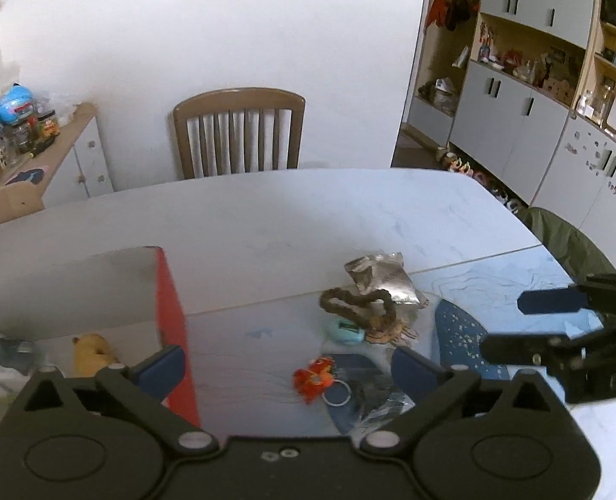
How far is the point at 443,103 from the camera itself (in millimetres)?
2435

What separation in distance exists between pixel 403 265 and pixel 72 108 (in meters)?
1.08

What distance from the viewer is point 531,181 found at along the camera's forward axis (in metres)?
1.76

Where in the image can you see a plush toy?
(89, 353)

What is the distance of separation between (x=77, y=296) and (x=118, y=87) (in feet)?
3.13

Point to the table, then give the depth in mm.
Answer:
(276,222), 490 mm

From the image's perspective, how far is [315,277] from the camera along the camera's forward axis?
16.31 inches

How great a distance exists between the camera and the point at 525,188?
1.82 m

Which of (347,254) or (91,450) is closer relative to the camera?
(91,450)

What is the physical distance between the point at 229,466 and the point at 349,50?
1.31 m

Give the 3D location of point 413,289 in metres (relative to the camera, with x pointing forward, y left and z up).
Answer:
(0.378, -0.131, -0.047)

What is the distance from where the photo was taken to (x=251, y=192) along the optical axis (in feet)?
1.78

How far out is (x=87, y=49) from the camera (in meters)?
0.72

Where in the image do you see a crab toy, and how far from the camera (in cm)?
[314, 378], 29.3 cm

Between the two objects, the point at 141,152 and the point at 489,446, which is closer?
the point at 489,446

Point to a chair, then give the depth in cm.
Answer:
(240, 132), 108.7 cm

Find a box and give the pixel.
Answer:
[169,307]

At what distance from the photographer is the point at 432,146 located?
8.631 ft

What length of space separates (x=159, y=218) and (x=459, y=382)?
1.613 ft

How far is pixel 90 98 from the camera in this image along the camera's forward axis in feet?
2.75

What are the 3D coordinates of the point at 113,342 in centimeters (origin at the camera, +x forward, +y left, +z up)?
(29.7, 21.6, -10.0)

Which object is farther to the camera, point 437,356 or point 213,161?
point 213,161
